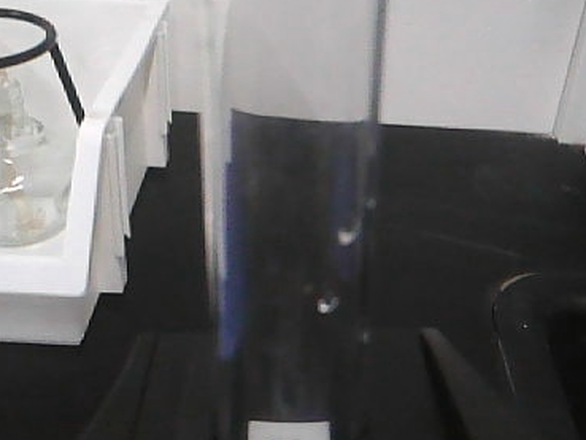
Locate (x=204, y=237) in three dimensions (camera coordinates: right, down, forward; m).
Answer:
(-0.054, 0.011, 0.482)

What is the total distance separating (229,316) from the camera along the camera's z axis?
0.320 ft

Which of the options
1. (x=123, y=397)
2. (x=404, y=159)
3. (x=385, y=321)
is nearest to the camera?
(x=123, y=397)

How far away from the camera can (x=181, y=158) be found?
0.56 m

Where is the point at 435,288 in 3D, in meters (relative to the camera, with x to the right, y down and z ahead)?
(0.082, 0.039, 0.452)

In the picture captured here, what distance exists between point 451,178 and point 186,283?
21.3cm

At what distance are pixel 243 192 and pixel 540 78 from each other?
547mm

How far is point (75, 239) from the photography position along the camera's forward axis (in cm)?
35.4

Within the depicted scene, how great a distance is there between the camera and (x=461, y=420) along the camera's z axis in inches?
3.51

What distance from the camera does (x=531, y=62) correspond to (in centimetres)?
58.4

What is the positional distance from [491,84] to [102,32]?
11.39 inches

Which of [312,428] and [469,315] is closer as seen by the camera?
[312,428]

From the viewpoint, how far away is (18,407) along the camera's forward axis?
1.210 ft

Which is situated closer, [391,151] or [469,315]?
[469,315]

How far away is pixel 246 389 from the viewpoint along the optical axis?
0.10 metres

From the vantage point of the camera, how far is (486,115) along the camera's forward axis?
2.004ft

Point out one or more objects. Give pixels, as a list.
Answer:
- clear test tube [296,62]

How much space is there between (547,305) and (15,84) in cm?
31.7
